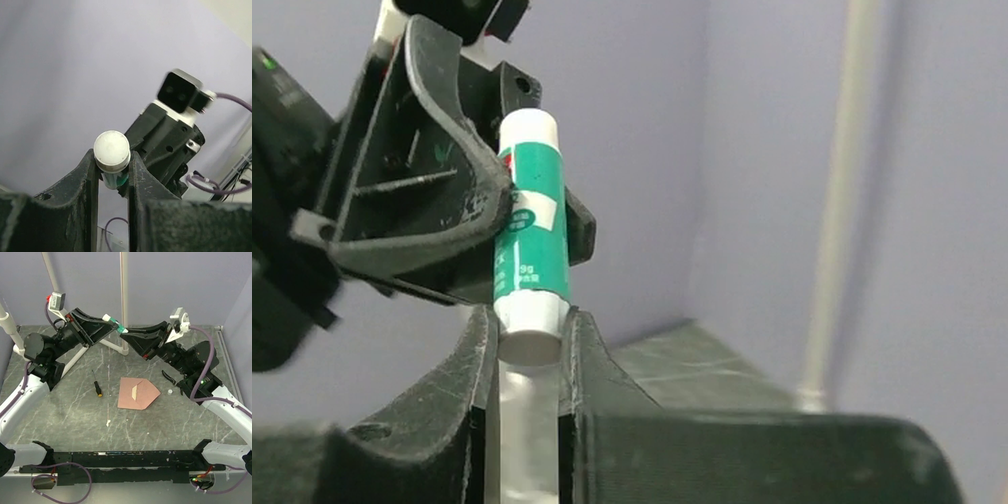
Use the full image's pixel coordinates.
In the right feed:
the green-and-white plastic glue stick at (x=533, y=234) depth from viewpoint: 15.0 cm
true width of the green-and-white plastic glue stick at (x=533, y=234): 1.8 cm
